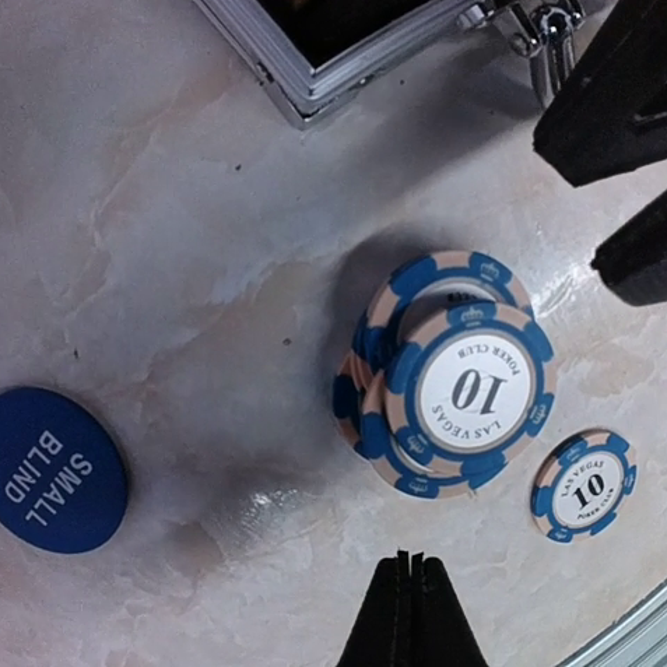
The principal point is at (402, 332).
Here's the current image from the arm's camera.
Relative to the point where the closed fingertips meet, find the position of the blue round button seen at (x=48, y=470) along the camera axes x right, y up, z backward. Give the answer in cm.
(-9.3, 1.5, -0.7)
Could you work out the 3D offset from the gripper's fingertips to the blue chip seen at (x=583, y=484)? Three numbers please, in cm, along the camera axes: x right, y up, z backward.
(5.6, 0.3, -5.0)
